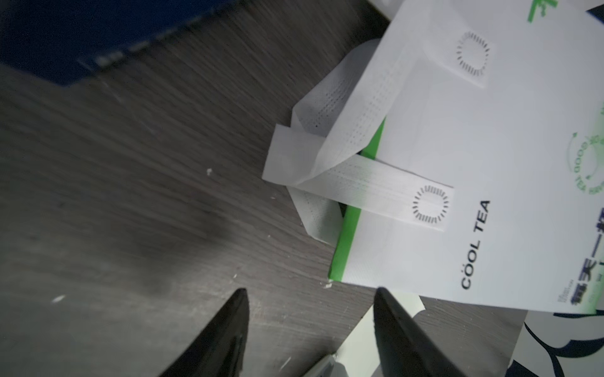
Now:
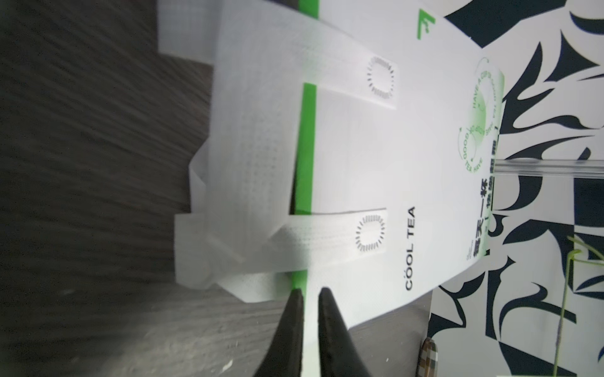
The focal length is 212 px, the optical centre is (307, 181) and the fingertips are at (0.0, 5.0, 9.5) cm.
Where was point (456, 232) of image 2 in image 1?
[548, 259]
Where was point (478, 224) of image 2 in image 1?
[585, 264]
